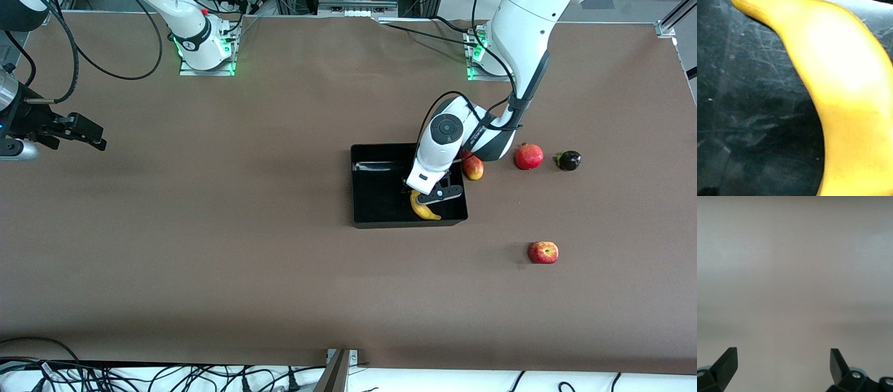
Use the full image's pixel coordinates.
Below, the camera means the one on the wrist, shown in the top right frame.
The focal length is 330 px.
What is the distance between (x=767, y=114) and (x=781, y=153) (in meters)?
0.022

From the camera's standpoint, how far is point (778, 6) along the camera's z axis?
14.5 cm

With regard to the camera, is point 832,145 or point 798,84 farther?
point 798,84

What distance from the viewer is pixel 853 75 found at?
13.4 centimetres

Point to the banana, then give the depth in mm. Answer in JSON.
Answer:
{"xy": [852, 106], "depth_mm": 135}

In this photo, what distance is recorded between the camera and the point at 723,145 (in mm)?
182

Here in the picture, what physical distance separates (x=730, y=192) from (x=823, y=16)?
106mm

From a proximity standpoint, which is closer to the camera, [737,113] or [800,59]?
[800,59]

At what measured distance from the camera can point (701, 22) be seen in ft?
0.566

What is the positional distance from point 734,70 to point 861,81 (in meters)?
0.071

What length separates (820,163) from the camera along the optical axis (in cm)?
17.7

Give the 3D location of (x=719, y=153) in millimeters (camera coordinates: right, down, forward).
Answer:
(-38, 28, 183)

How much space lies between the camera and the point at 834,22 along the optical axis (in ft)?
0.444

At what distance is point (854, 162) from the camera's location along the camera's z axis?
0.448 feet

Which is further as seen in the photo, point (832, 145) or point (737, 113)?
point (737, 113)

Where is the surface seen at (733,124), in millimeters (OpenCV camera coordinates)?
(-31, 13, 179)

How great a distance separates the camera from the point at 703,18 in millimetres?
172

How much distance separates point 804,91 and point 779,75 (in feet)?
0.051
